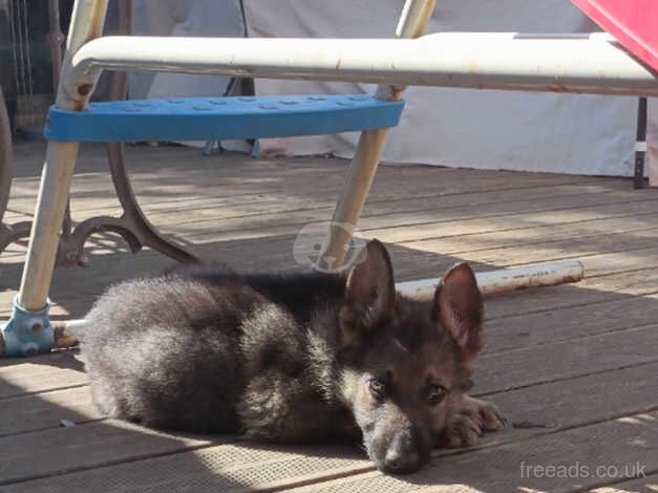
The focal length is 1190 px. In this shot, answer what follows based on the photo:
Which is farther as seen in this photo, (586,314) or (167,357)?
(586,314)

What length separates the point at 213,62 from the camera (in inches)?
88.9

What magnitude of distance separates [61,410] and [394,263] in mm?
1815

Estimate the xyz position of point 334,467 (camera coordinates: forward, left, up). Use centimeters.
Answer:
(216, -1, -40)

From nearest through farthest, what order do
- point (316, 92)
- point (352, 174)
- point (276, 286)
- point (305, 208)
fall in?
1. point (276, 286)
2. point (352, 174)
3. point (305, 208)
4. point (316, 92)

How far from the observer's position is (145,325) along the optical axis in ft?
8.05

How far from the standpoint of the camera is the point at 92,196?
5.70m

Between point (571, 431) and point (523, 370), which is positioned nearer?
point (571, 431)

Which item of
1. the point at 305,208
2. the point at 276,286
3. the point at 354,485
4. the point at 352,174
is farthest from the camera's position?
the point at 305,208

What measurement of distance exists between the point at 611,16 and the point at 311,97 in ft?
6.11

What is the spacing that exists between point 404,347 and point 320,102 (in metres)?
1.02

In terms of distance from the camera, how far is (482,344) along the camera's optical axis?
91.3 inches

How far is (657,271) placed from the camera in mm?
3900

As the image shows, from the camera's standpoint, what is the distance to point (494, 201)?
5.52 metres

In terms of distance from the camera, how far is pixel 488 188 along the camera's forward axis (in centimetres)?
595

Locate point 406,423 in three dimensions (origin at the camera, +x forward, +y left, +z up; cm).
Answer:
(213, -14, -32)

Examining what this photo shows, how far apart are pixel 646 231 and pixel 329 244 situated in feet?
6.45

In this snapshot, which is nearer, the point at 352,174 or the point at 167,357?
the point at 167,357

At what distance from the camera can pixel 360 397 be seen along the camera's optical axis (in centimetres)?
221

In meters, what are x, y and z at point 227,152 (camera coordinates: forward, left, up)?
(7.63, 0.65, 0.60)

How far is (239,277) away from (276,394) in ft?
1.16

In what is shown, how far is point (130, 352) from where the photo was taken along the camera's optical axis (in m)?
2.43

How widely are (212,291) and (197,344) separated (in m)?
0.16
